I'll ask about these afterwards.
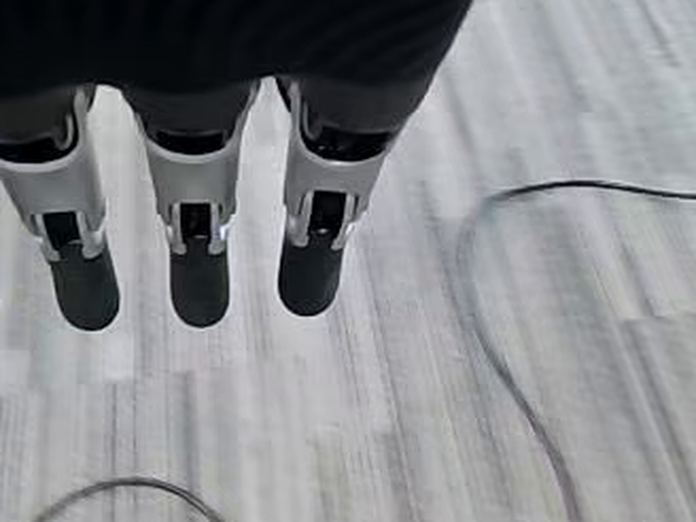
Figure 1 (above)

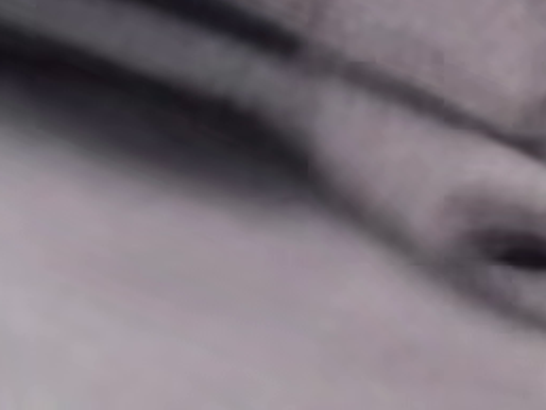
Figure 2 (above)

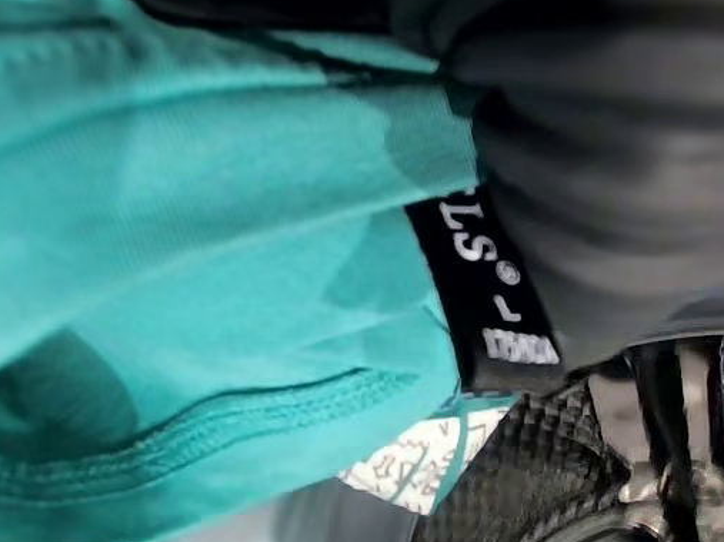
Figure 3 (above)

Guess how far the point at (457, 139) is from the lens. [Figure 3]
~76 mm

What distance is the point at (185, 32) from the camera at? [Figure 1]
~63 mm

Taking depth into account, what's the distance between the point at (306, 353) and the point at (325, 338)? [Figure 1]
~25 mm

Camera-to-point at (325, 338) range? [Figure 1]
~672 mm

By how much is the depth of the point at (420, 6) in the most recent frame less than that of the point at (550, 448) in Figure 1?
564 mm

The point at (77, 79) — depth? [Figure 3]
~73 mm

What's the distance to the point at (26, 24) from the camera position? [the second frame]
~67 mm

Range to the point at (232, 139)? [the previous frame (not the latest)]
~71 mm

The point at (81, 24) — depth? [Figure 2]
~67 mm

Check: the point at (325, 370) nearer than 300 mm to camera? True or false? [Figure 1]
False

